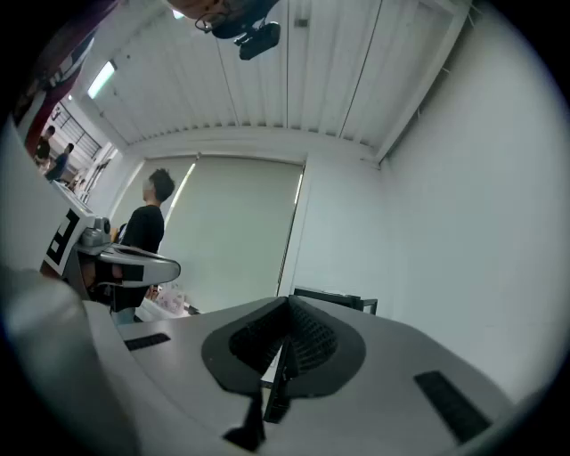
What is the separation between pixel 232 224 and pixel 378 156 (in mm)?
2254

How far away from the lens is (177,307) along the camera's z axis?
47.30 inches

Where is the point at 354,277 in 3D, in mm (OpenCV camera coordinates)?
(670, 491, 1180)

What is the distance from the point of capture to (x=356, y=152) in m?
1.69

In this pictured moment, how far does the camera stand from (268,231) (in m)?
1.55

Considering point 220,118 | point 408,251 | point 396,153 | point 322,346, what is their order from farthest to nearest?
1. point 220,118
2. point 396,153
3. point 408,251
4. point 322,346

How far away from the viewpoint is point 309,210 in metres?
1.44

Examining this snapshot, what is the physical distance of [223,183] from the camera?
183.9 cm

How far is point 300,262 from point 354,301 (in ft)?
2.01

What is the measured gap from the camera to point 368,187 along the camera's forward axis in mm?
1572

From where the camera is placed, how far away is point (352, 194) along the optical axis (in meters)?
1.53

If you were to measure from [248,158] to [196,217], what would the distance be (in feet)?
3.98

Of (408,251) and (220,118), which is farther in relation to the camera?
(220,118)

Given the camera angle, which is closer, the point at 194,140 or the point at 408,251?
the point at 408,251

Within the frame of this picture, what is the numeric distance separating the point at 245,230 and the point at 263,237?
0.24 metres

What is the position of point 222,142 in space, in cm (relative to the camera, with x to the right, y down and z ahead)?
(-104.9, -140.1, 188.6)

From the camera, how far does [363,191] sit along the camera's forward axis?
1550 mm

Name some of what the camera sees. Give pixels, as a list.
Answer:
- fridge (333,300)
